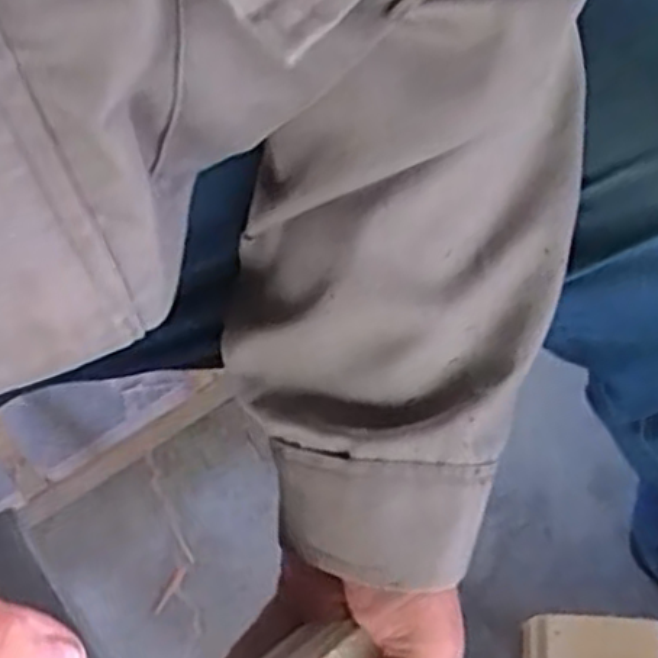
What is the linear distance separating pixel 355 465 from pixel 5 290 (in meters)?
0.156

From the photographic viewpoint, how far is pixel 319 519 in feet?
1.255

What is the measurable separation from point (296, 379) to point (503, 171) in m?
0.118

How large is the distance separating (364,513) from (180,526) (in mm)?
448

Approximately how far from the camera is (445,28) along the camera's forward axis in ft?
1.121

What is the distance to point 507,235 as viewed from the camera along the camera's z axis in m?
0.384

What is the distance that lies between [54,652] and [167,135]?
0.563ft

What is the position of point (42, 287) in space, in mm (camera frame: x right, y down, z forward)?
(-85, -12, 280)

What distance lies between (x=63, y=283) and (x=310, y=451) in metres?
0.144

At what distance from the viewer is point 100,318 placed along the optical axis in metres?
0.295

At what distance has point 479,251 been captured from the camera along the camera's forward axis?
0.382 meters

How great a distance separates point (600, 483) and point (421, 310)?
1.666 ft

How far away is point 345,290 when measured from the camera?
0.373m

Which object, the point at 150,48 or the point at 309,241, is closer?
the point at 150,48

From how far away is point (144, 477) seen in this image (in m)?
0.806

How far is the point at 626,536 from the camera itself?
0.795 meters

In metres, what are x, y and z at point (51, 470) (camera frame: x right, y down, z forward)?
(-0.227, 0.117, 0.766)

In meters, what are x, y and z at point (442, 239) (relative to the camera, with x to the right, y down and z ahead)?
(0.045, -0.034, 0.373)

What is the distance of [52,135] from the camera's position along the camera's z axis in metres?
0.256
